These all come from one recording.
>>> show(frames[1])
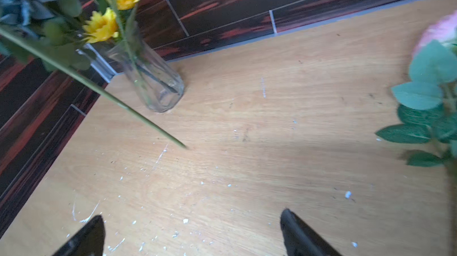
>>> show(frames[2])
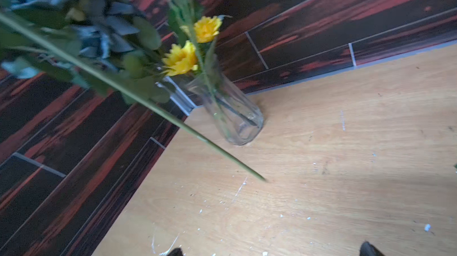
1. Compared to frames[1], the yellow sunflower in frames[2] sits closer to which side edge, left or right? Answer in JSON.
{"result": "right"}
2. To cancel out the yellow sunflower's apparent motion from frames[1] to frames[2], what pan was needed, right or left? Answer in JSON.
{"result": "right"}
